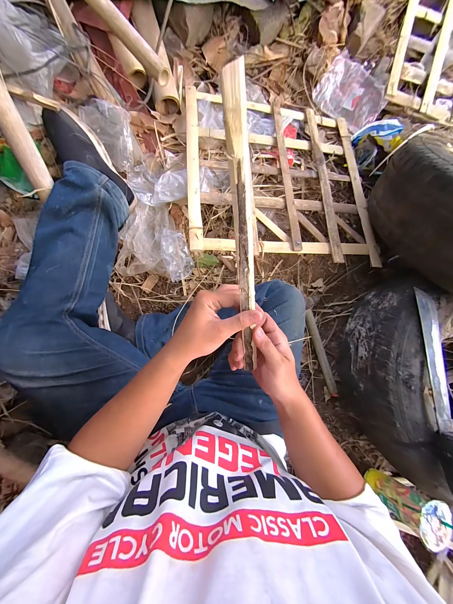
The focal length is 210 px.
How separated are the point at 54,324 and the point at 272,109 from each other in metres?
0.83

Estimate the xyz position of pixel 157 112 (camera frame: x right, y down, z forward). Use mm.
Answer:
(-203, -553, 614)

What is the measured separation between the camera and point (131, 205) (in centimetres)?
57.0

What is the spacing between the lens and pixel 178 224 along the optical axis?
1.959 feet

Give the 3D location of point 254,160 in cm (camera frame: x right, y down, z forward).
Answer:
(8.4, -42.8, 63.4)

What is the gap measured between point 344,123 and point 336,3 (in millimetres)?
333

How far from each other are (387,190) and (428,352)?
15.23 inches

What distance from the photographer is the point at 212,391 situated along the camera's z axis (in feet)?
1.52

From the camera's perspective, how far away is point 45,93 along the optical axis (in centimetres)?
50.0

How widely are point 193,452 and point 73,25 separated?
0.89 metres

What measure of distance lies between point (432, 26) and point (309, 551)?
1.32 meters

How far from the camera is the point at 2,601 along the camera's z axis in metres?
0.14

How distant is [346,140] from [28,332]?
0.98 meters

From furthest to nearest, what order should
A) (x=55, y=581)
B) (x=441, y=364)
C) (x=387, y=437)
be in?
(x=387, y=437) > (x=441, y=364) > (x=55, y=581)

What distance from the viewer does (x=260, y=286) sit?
50.7cm

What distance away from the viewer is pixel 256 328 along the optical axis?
0.896 ft

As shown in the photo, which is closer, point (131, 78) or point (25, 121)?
point (25, 121)

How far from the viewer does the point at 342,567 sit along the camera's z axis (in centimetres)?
18.6

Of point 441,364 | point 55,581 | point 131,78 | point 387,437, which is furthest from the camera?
point 131,78

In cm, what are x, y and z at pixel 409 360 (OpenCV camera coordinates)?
(38.3, 12.3, 44.0)

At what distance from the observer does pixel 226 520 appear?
212mm

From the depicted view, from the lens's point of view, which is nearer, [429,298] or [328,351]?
[429,298]

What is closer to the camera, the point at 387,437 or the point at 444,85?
the point at 387,437
